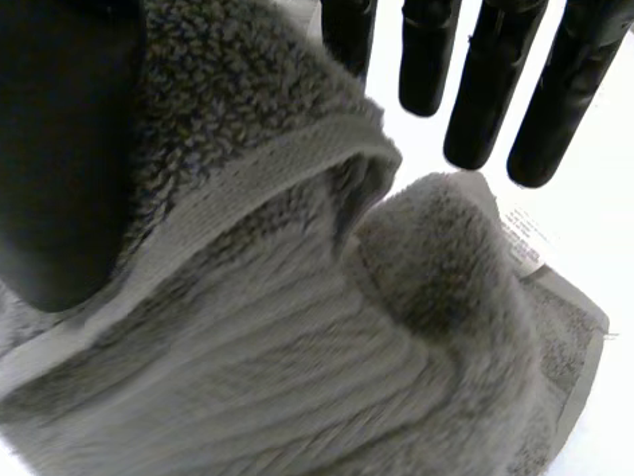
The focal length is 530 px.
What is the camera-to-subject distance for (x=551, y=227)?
370mm

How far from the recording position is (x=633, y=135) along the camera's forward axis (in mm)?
461

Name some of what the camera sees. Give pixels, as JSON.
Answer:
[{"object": "white label", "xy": [524, 233]}]

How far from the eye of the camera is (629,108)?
489 mm

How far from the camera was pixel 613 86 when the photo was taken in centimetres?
50.5
